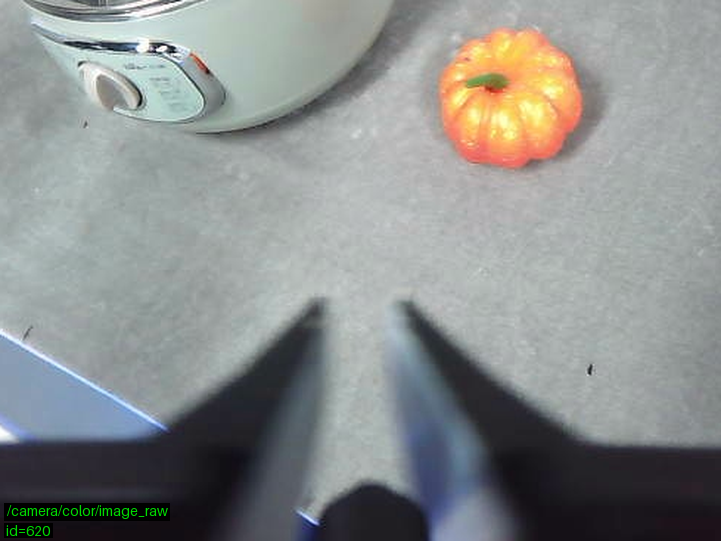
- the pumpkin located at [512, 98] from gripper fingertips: 10.2 in
